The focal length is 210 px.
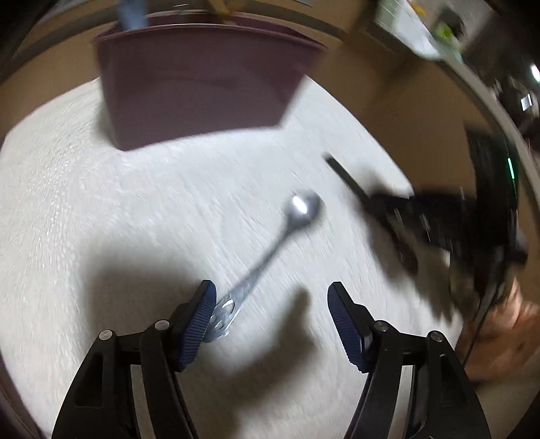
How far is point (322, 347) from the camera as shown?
0.431 feet

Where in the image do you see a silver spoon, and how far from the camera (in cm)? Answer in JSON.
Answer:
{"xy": [287, 236], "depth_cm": 16.1}

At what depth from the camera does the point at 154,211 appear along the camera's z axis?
133 mm

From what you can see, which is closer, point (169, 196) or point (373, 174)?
point (169, 196)

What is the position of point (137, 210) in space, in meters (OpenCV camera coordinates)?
(-0.097, -0.013, 0.129)

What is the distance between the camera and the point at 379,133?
738 millimetres

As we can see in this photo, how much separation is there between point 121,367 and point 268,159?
0.192m

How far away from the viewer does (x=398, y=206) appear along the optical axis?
168 mm

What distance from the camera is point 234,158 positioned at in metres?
0.178

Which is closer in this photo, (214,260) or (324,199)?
(214,260)

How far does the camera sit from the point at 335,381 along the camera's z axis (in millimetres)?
122

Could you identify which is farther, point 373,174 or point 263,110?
point 373,174

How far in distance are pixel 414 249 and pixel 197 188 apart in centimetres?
25.2

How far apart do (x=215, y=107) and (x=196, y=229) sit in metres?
0.102

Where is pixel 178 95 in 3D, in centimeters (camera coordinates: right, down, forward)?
(-6.8, -9.8, 11.9)

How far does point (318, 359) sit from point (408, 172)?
84.0 cm

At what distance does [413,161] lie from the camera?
0.653 m

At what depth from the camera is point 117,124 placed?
111 millimetres
